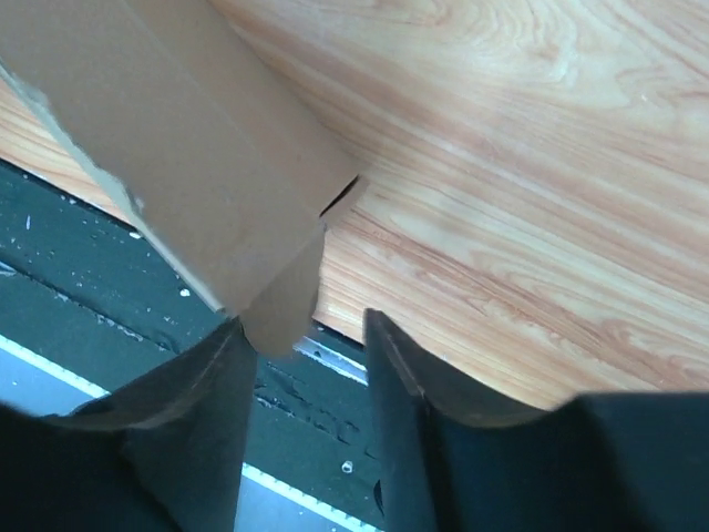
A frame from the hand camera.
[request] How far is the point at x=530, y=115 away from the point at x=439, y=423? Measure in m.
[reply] 0.194 m.
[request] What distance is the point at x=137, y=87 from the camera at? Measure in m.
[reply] 0.133 m.
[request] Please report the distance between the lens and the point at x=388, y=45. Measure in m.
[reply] 0.217 m.
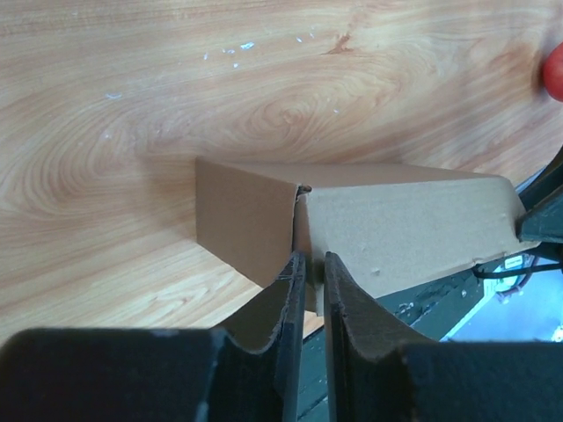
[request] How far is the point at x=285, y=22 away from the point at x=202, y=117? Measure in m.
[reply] 0.079 m.
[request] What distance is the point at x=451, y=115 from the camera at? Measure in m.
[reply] 0.350 m.
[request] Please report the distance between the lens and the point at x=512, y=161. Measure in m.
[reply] 0.444 m.
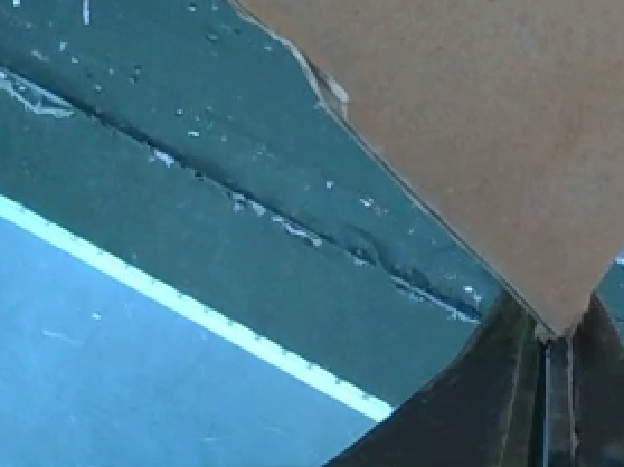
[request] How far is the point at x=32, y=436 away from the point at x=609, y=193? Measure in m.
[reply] 0.388 m.
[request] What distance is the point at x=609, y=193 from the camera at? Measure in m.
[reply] 0.117 m.
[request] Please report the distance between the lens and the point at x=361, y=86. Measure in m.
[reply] 0.117 m.
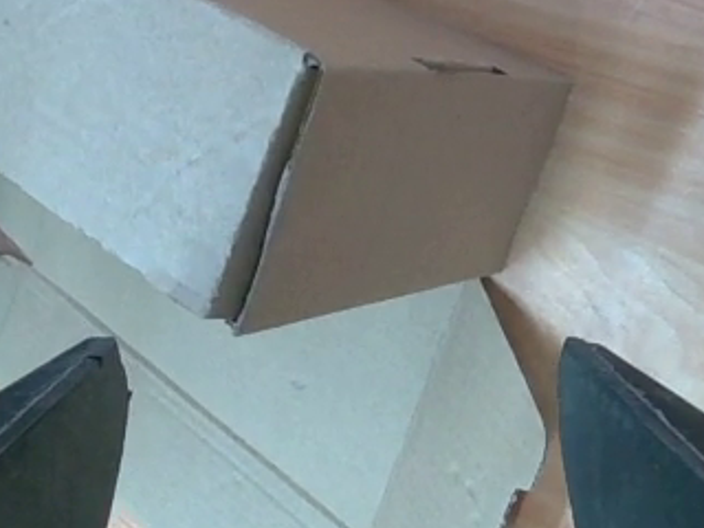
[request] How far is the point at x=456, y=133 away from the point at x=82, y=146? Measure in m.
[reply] 0.071 m.
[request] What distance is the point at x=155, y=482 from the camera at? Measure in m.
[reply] 0.327 m.
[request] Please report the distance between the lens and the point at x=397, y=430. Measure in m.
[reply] 0.260 m.
